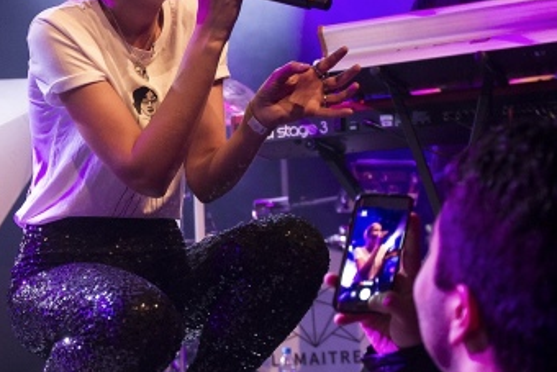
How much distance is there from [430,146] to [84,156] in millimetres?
1517

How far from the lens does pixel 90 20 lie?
2.51m

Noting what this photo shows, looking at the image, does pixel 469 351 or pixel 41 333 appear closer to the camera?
pixel 469 351

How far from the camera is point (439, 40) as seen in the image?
118 inches

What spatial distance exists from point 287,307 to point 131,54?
69 cm

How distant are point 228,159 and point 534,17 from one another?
959 millimetres

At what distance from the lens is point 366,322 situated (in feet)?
4.69

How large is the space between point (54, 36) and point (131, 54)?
0.72 feet

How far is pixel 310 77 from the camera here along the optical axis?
7.95ft

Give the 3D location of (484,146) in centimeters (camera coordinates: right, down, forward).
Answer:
(19, -4, 102)

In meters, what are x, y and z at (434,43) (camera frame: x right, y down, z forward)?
(0.42, -0.38, 2.99)

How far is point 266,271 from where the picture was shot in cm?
243

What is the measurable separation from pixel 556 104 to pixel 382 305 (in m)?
1.92

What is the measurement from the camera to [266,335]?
97.2 inches

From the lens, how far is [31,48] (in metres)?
2.48

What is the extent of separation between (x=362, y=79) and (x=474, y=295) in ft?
7.43

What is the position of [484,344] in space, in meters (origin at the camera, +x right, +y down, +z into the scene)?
(0.18, 0.14, 1.00)

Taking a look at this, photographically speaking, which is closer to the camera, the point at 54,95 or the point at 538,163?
the point at 538,163

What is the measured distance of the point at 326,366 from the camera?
5.28 metres

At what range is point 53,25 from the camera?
241cm
